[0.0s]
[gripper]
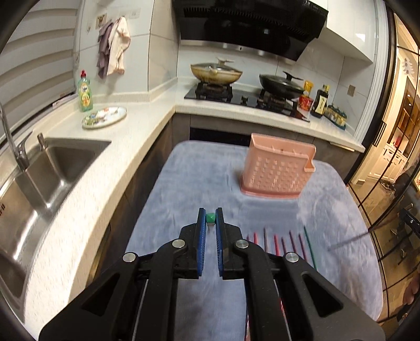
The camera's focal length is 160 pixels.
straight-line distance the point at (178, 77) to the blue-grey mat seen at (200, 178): 105.8 cm.
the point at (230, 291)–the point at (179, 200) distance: 23.8 cm.
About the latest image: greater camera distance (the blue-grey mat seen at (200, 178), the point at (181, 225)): The blue-grey mat seen at (200, 178).
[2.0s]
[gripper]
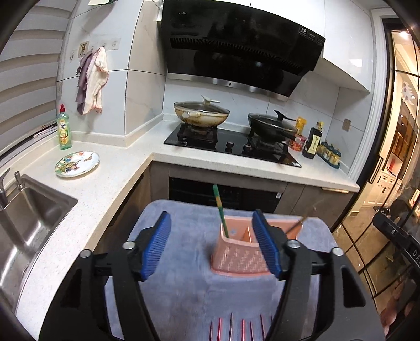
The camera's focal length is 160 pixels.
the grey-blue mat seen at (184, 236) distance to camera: 41.4 cm.
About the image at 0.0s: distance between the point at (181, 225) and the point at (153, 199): 10.2 cm.
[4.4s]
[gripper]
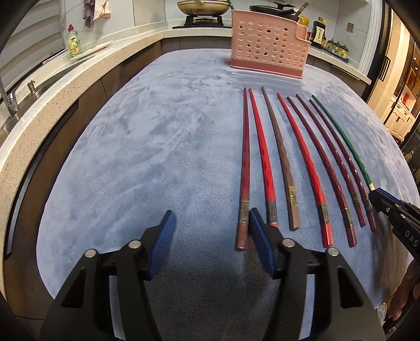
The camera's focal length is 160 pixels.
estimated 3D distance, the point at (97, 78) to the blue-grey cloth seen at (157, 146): 26.2 cm.
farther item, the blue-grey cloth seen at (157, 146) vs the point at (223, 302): The blue-grey cloth seen at (157, 146).
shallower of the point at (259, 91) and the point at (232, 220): The point at (232, 220).
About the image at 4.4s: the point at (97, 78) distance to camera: 23.8 cm.
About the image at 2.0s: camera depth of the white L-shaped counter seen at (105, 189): 41.3 cm.
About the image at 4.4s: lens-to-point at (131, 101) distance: 22.4 cm.
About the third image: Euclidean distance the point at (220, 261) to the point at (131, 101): 25.5 cm.
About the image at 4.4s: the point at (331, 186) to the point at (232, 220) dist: 11.3 cm.
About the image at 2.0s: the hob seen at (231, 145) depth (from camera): 82.1 cm.
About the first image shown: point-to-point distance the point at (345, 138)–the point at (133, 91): 132.2 cm.
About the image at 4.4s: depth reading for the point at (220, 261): 10.1 cm.
